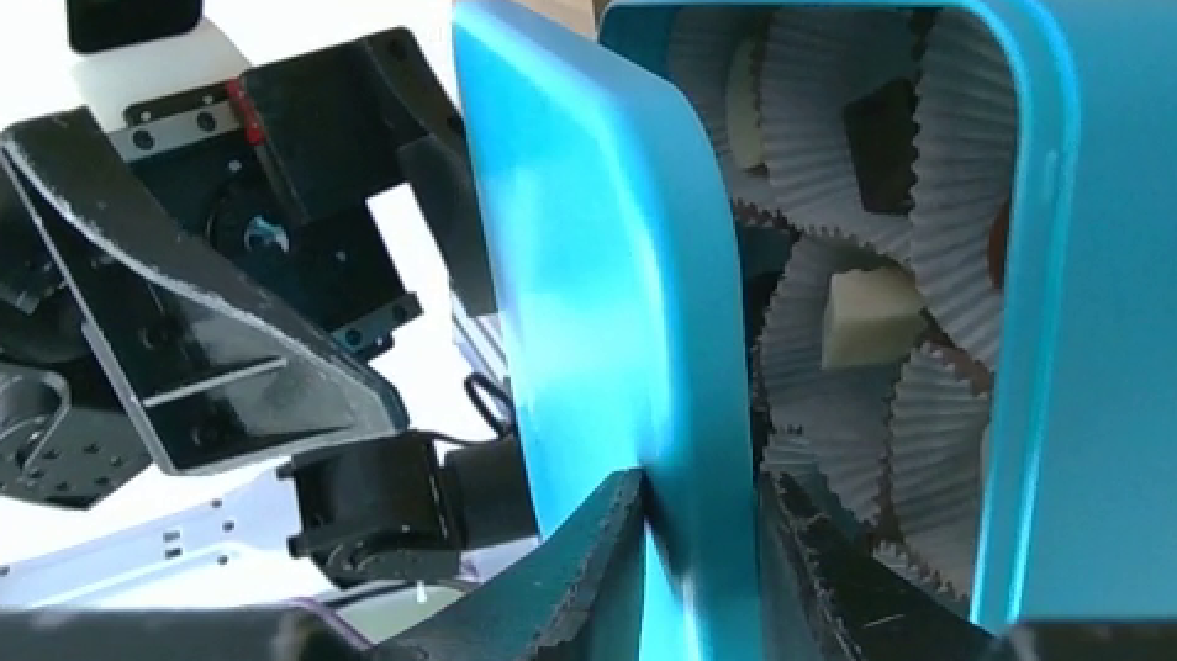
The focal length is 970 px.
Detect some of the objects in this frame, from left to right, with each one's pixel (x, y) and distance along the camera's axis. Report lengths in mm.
gray paper baking cup: [704, 45], 287 mm
beige cube: [743, 131], 286 mm
gray paper baking cup: [817, 62], 242 mm
gray paper baking cup: [842, 415], 271 mm
beige cube: [872, 316], 238 mm
gray paper baking cup: [938, 422], 221 mm
gray paper baking cup: [966, 164], 197 mm

